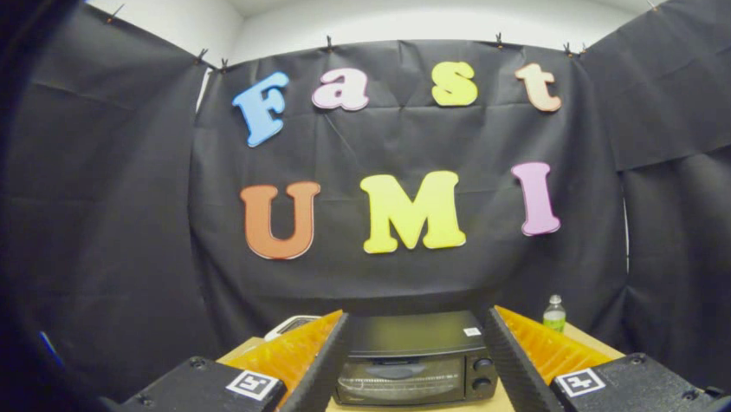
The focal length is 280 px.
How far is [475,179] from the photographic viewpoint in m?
0.98

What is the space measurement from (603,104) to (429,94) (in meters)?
0.86

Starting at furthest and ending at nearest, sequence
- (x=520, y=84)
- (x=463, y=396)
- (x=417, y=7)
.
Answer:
1. (x=417, y=7)
2. (x=520, y=84)
3. (x=463, y=396)

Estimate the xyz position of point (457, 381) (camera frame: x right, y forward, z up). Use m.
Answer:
(0.152, 0.408, -0.373)

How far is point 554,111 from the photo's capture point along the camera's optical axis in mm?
998

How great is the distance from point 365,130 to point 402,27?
2.655 feet

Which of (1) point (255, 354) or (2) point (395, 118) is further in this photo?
(2) point (395, 118)

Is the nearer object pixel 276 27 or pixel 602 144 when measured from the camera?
pixel 602 144

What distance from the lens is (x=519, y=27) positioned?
116.8 centimetres

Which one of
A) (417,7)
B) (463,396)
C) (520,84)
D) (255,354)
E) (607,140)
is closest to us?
(255,354)

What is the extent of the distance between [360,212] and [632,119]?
1229mm

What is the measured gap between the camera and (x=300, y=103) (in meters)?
1.16

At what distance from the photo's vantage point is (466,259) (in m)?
0.89

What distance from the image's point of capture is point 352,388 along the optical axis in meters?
0.45

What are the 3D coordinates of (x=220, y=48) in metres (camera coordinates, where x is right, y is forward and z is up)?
(-0.979, 1.332, 1.108)

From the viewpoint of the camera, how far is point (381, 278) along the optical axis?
35.91 inches

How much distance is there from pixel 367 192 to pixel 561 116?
92.8cm

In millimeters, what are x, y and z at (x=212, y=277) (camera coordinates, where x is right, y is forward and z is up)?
(-638, 1003, -318)

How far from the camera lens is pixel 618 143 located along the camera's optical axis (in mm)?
831

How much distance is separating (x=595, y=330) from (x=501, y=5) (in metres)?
2.16

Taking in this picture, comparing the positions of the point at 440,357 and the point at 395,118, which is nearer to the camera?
the point at 440,357

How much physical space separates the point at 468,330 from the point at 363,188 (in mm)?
677

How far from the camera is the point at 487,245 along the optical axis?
0.89 m
